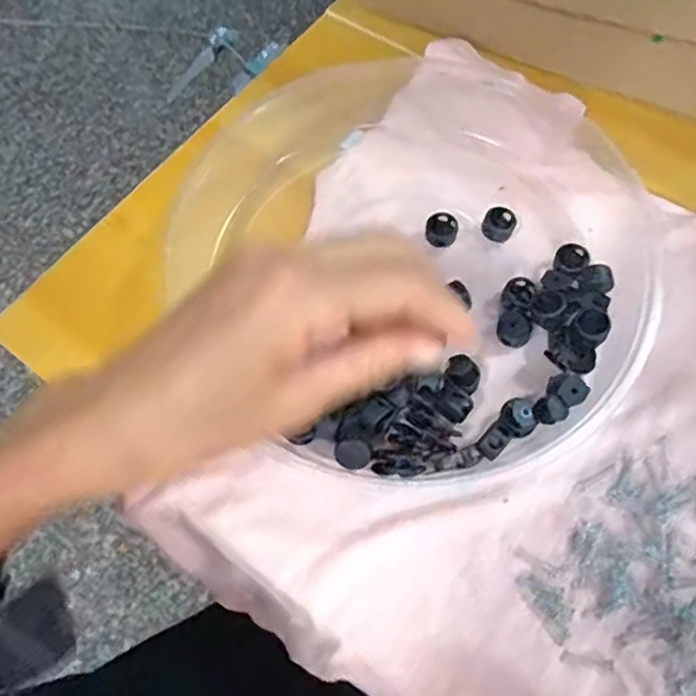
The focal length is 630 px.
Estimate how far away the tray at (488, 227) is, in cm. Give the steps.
Endpoints: (164, 261), (659, 261)
Physical span ≈ 26.1 cm
Apparent span = 659 − 164 = 495 px
Distance = focal length × physical span ÷ apparent span = 630 × 26.1 ÷ 495 = 33.2 cm
